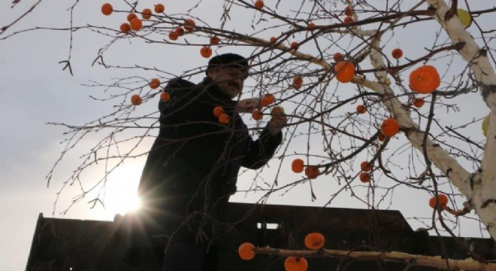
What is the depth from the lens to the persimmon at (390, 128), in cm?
176.9
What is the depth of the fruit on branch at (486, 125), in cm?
198.3
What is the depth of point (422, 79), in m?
1.417
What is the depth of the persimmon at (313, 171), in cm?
194.4
